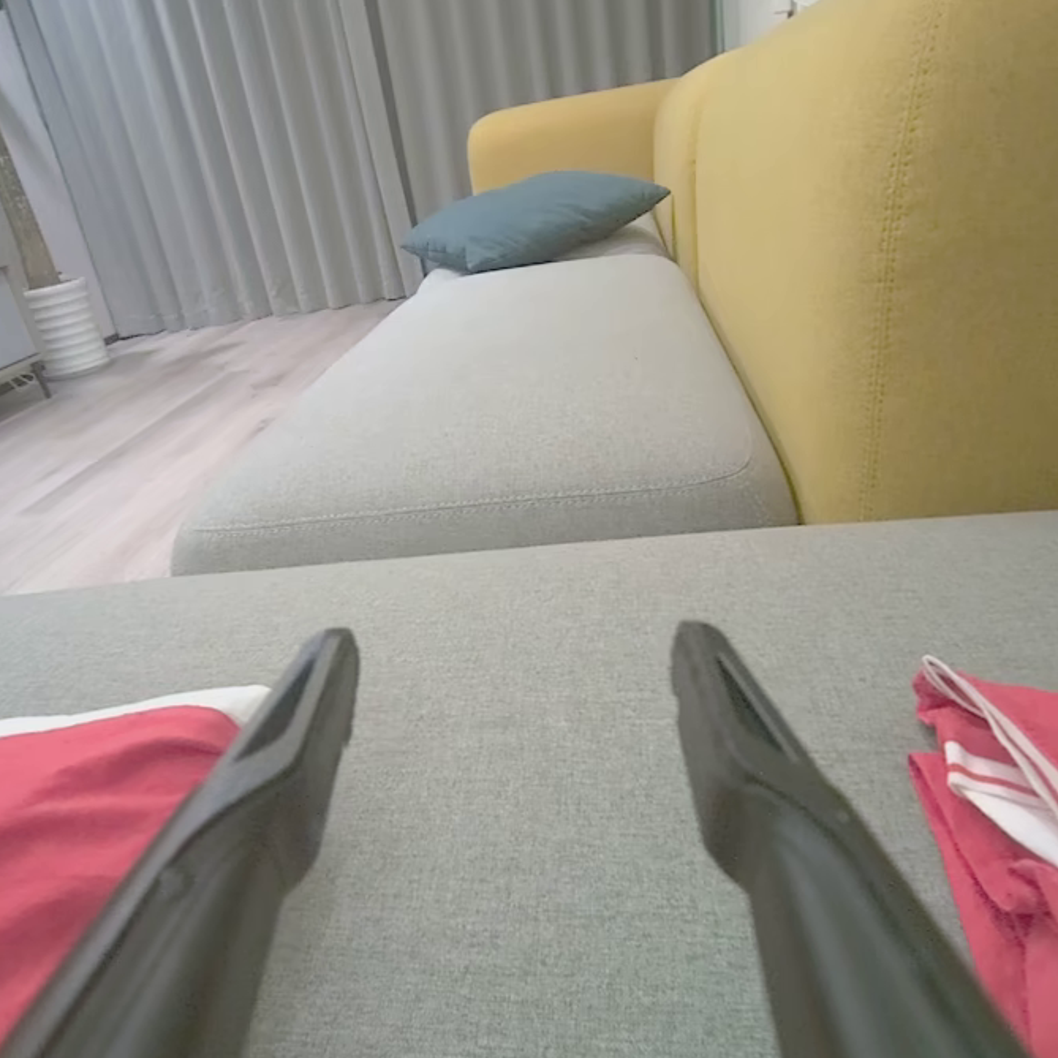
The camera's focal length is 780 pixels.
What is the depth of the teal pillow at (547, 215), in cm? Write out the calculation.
True size ≈ 52.6 cm
Opposite edges: (421, 258), (649, 182)
Size in the image = √((649 - 421)² + (258 - 182)²) = 240 px
Distance from the camera = focal length · true size / size in the image = 780 · 52.6 / 240 = 170.9 cm
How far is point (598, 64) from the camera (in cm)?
318.9
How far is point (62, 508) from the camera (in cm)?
184.1
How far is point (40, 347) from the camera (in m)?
3.10
